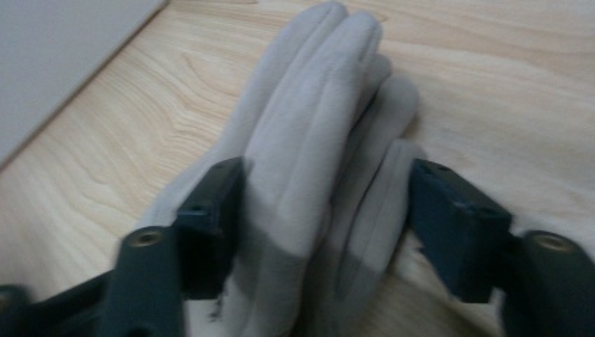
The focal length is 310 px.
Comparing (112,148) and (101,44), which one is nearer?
(112,148)

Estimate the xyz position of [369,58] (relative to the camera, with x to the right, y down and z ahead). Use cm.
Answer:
(2.3, -3.4, 9.5)

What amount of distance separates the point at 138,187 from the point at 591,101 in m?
0.20

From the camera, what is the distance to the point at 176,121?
17.8 centimetres

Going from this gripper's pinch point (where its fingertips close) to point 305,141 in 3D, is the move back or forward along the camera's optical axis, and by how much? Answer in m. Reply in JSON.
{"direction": "back", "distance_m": 0.026}

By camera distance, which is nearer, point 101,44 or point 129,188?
point 129,188

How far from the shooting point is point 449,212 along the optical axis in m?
0.07

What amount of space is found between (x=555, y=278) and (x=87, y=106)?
0.882 feet

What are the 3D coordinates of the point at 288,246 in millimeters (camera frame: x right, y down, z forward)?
(-2, 20, 78)

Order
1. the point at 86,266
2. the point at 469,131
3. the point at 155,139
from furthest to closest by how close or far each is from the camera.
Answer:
the point at 155,139
the point at 86,266
the point at 469,131

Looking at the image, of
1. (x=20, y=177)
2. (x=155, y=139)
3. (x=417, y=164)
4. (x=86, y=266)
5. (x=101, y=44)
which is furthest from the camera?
(x=101, y=44)

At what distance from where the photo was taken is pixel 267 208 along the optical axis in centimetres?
8.3

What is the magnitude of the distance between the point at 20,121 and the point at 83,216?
11.2 centimetres

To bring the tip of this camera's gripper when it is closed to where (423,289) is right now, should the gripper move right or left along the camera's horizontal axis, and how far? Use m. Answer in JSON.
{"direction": "right", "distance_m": 0.031}

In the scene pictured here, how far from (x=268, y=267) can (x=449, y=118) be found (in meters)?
0.09

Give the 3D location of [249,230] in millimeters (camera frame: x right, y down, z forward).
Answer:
(-13, 17, 83)

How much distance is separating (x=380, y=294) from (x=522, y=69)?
103mm

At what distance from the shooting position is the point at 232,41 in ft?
0.65

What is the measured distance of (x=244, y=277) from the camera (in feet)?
0.27

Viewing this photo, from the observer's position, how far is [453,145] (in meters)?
0.11

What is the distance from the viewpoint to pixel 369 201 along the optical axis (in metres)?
0.09

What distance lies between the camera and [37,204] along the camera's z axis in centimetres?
18.7

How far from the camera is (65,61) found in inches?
8.74

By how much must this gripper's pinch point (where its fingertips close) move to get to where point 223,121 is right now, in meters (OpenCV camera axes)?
(-0.048, -0.032, 0.052)

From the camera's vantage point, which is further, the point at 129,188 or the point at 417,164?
the point at 129,188

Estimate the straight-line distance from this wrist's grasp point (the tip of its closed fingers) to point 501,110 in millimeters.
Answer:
74

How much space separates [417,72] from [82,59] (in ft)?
0.79
